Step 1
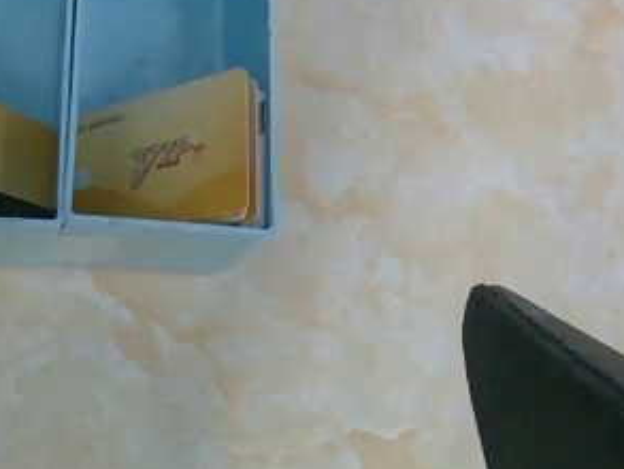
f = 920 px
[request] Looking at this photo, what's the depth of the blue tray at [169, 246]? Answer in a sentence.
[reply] It's 0.332 metres away.
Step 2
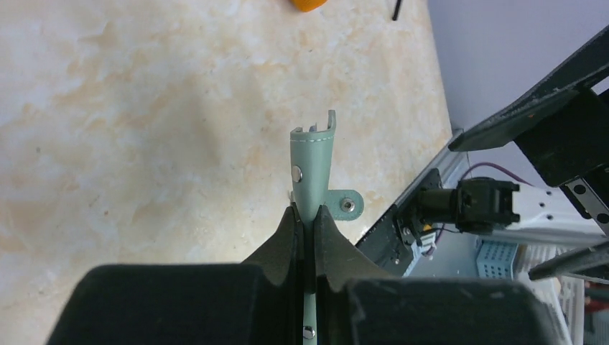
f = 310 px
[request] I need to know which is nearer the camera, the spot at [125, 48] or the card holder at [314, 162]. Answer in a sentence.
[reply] The card holder at [314, 162] sits closer.
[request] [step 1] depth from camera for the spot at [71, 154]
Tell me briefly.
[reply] About 0.303 metres.
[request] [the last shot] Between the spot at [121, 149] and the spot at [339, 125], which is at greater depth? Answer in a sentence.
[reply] The spot at [339, 125], it's more distant.
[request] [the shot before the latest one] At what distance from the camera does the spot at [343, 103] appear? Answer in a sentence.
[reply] Its depth is about 0.423 metres.
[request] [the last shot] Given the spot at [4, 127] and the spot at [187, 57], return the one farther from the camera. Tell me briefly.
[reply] The spot at [187, 57], by depth.
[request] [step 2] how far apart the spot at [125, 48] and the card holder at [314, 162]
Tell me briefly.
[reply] Best guess: 0.200 metres.
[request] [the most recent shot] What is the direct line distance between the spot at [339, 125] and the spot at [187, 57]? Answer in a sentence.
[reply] The distance is about 0.212 metres.
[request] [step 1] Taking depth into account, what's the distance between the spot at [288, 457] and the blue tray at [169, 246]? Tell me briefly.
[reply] Looks like 0.104 metres.
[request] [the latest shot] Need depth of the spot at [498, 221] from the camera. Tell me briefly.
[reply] Estimated at 0.453 metres.
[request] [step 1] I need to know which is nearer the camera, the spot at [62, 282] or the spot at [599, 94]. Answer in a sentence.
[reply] The spot at [62, 282] is nearer.
